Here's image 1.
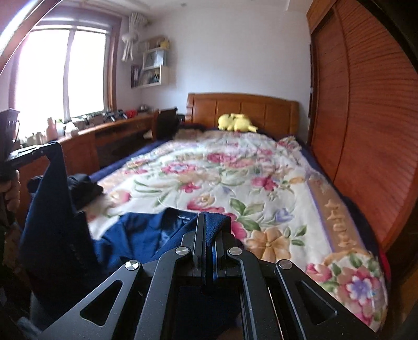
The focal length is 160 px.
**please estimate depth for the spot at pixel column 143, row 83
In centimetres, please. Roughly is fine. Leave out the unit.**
186

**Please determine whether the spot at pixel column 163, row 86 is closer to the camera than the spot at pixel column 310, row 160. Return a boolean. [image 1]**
False

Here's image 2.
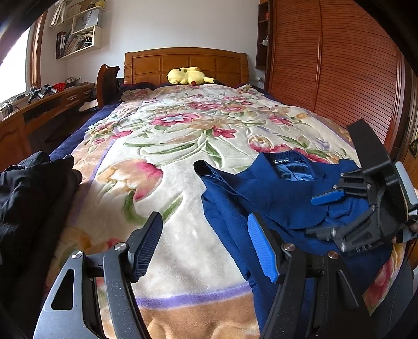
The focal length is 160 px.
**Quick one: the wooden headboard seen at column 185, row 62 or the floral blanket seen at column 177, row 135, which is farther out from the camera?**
wooden headboard

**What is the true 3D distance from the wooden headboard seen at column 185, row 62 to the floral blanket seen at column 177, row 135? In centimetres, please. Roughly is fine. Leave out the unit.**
138

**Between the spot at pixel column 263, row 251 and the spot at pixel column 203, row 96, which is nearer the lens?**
spot at pixel column 263, row 251

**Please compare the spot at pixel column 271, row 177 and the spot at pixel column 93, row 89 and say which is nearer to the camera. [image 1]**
spot at pixel column 271, row 177

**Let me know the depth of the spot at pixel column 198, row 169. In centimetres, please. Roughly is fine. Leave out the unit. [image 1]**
98

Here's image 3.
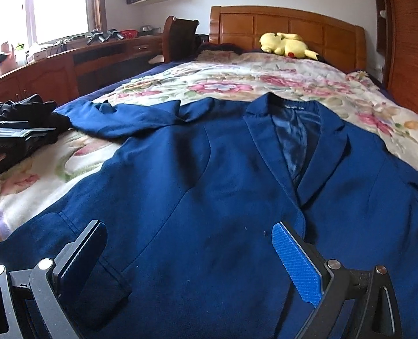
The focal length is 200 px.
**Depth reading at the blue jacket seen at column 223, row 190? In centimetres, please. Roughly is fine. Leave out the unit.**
21

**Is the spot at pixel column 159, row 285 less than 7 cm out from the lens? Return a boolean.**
False

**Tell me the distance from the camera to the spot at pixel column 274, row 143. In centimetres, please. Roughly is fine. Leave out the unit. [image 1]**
155

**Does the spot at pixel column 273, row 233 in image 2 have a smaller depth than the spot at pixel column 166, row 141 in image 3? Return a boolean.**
True

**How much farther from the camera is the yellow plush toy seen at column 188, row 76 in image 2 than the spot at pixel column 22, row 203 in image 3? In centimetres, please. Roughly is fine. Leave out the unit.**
112

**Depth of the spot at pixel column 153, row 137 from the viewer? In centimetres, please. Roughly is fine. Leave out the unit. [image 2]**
47

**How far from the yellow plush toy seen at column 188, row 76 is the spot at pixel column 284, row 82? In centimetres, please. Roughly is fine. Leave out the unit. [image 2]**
89

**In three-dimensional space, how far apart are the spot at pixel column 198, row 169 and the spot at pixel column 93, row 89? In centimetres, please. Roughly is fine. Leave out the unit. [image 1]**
171

